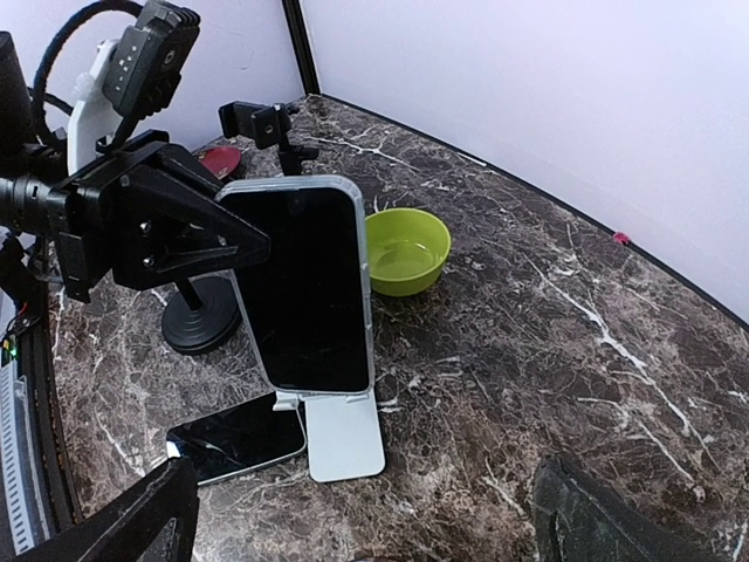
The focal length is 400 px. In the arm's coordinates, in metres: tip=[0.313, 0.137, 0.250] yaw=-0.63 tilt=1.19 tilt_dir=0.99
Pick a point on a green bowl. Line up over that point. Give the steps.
Green bowl: pixel (410, 240)
Spot straight below the gripper: (403, 549)
Error right in the picture ≈ 0.027 m
Error up in the picture ≈ 0.331 m
Picture right, in the arm's axes = (cos(yaw), sin(yaw)) = (cos(-0.63), sin(-0.63)) = (0.808, -0.589)
Picture up, in the arm's axes = (-sin(yaw), cos(yaw)) = (0.589, 0.808)
Move = error right × picture right + error up × picture up = 0.027 × (0.808, -0.589) + 0.331 × (0.589, 0.808) = (0.217, 0.252) m
New position = tip + move = (0.313, 0.137) + (0.217, 0.252) = (0.530, 0.389) m
Length of the move = √(0.217² + 0.252²) = 0.333 m
Lined up already (within 0.02 m)? 0.333 ≥ 0.02, so no
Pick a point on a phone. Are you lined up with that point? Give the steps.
Phone: pixel (302, 299)
Spot straight below the gripper: (403, 549)
Error right in the picture ≈ -0.044 m
Error up in the picture ≈ 0.121 m
Picture right, in the arm's axes = (cos(yaw), sin(yaw)) = (cos(-0.63), sin(-0.63)) = (0.808, -0.589)
Picture up, in the arm's axes = (-sin(yaw), cos(yaw)) = (0.589, 0.808)
Move = error right × picture right + error up × picture up = -0.044 × (0.808, -0.589) + 0.121 × (0.589, 0.808) = (0.036, 0.124) m
New position = tip + move = (0.313, 0.137) + (0.036, 0.124) = (0.349, 0.261) m
Length of the move = √(0.036² + 0.124²) = 0.129 m
Lined up (within 0.02 m)? 0.129 ≥ 0.02, so no
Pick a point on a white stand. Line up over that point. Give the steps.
White stand: pixel (344, 438)
Spot straight below the gripper: (403, 549)
Error right in the picture ≈ -0.047 m
Error up in the picture ≈ 0.100 m
Picture right, in the arm's axes = (cos(yaw), sin(yaw)) = (cos(-0.63), sin(-0.63)) = (0.808, -0.589)
Picture up, in the arm's axes = (-sin(yaw), cos(yaw)) = (0.589, 0.808)
Move = error right × picture right + error up × picture up = -0.047 × (0.808, -0.589) + 0.100 × (0.589, 0.808) = (0.021, 0.108) m
New position = tip + move = (0.313, 0.137) + (0.021, 0.108) = (0.334, 0.245) m
Length of the move = √(0.021² + 0.108²) = 0.110 m
Lined up already (within 0.02 m)? 0.110 ≥ 0.02, so no
